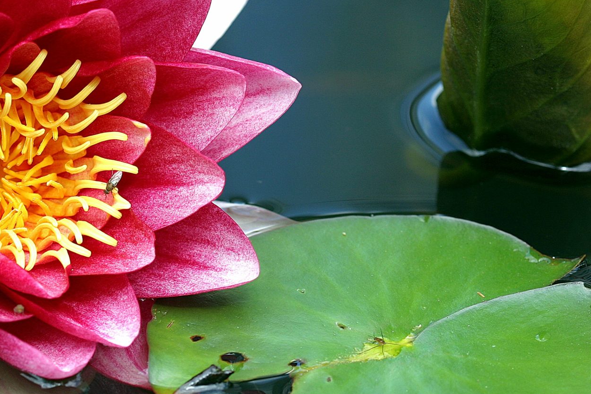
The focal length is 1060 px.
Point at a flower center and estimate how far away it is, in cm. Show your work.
Position in the image: (30, 166)
Endpoints: (33, 264), (37, 55)
Apparent size = sqrt((37 - 33)^2 + (264 - 55)^2) = 209 px
Real size ≈ 5.1 cm
Distance from the camera = focal length * real size / apparent size = 1060 * 5.1 / 209 = 25.9 cm
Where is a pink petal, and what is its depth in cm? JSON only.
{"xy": [29, 344], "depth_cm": 23.8}
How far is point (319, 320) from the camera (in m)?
0.264
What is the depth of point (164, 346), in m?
0.255
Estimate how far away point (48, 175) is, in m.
0.264
